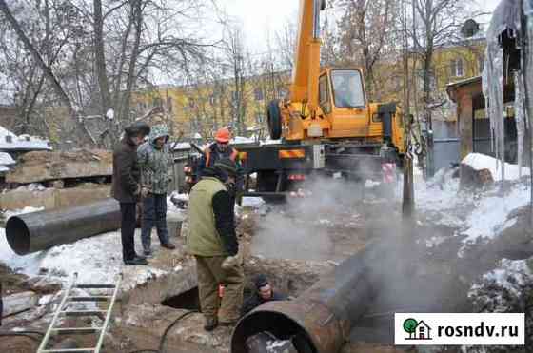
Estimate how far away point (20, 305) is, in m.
4.410
